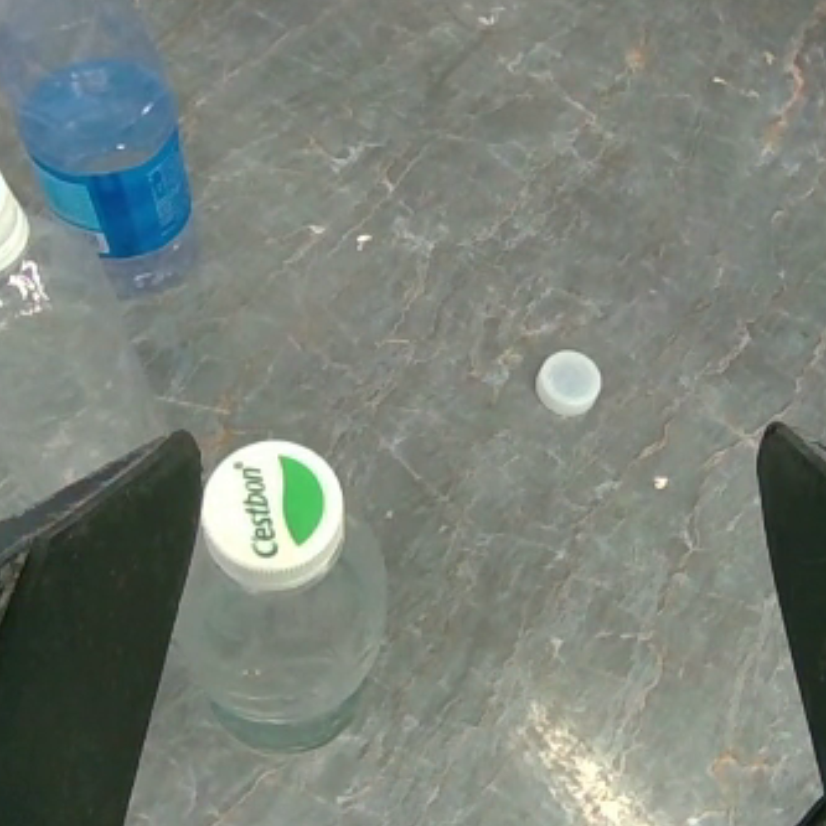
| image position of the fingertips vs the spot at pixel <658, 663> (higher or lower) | higher |
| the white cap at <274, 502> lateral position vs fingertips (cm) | left 4.7 |
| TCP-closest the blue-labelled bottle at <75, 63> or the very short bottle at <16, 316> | very short bottle |
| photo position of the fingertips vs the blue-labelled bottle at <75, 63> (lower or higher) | lower |
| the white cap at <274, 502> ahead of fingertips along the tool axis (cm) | 2.9 |
